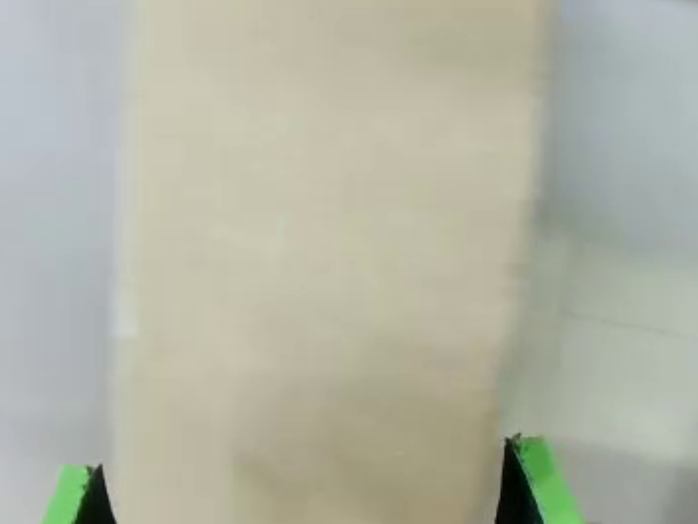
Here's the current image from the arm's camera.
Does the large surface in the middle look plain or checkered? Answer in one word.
Plain
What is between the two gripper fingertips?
A large beige object
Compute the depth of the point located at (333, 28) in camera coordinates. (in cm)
12.4
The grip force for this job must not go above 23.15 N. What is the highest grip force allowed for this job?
23.15 N
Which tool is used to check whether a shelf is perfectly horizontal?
A spirit level
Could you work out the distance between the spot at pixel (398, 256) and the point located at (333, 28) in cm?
4.2
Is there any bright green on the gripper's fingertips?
Yes, there is
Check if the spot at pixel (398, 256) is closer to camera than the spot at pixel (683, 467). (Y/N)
Y
